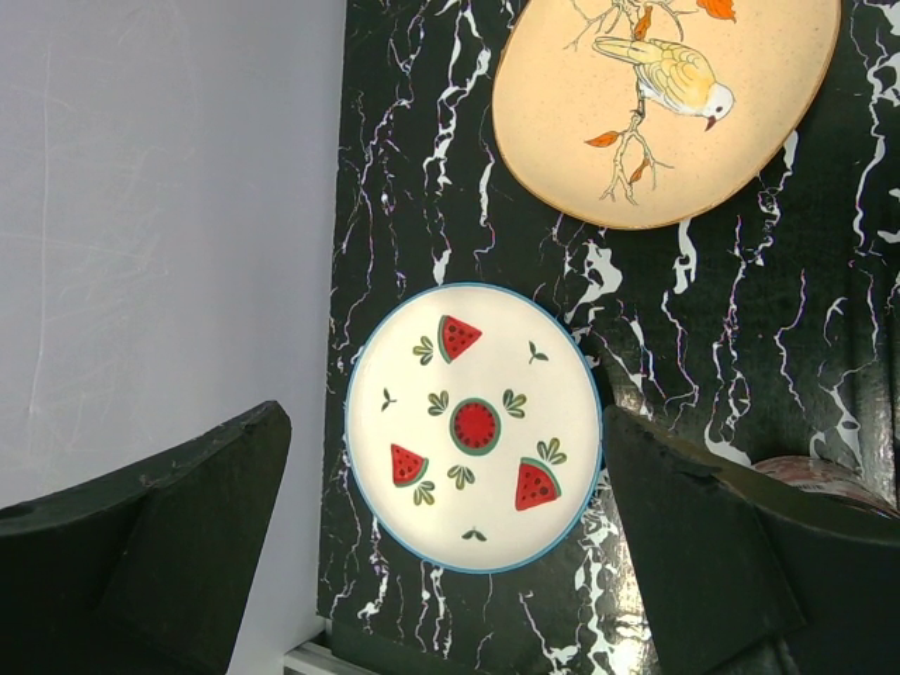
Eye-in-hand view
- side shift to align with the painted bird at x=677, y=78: right by 0.14 m
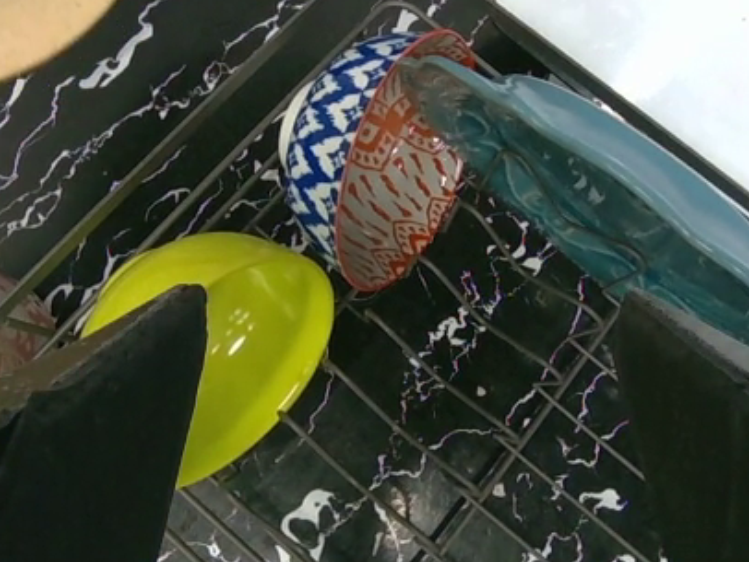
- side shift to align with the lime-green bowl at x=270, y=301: left by 0.06 m
